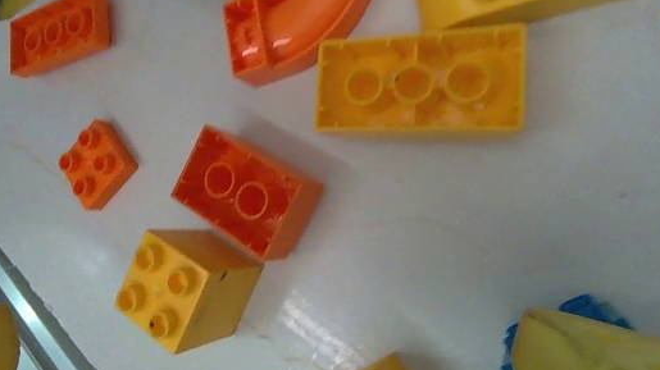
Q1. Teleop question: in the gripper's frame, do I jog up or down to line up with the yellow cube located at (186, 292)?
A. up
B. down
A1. B

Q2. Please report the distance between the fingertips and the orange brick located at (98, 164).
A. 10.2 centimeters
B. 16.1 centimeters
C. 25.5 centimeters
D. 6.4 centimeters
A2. B

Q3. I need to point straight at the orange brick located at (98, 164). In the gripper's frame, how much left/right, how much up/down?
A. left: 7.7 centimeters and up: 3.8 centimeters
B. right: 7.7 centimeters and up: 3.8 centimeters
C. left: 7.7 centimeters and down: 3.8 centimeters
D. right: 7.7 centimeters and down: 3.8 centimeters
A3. C

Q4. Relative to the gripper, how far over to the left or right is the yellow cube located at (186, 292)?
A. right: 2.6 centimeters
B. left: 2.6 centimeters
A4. B

